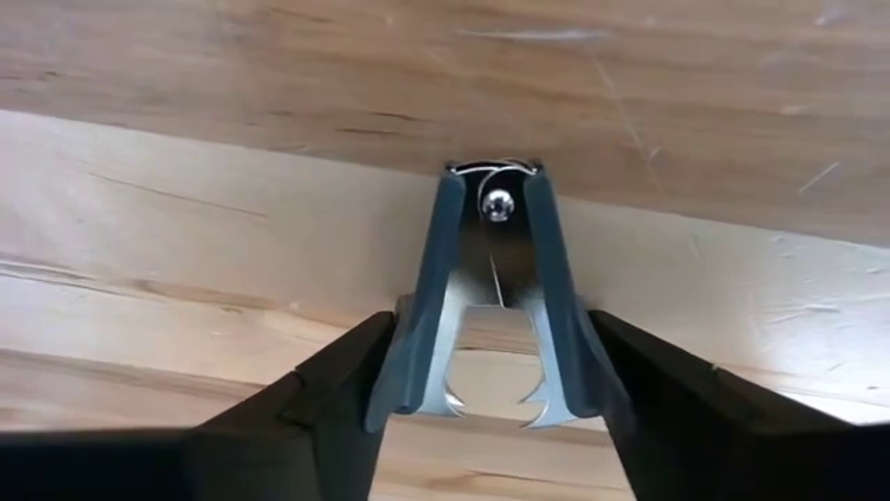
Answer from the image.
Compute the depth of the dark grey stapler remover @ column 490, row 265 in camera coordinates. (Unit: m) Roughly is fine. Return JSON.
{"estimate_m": 0.08}
